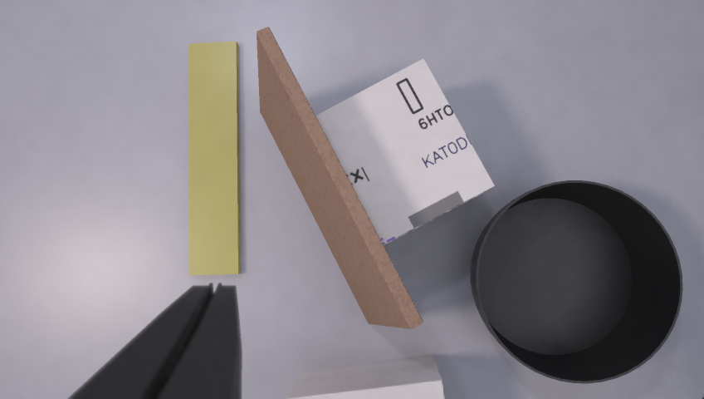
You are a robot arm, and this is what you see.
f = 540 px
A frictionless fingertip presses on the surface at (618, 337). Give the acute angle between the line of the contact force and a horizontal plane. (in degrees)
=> 8°
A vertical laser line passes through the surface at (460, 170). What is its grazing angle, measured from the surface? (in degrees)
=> 90°
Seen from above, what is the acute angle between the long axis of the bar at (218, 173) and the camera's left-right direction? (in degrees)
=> 88°
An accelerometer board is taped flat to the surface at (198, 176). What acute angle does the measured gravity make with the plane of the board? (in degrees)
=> 90°
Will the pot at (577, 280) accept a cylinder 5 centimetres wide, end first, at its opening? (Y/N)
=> Y
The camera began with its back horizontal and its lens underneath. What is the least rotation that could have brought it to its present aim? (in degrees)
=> 7°
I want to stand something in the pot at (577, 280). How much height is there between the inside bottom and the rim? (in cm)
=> 5 centimetres
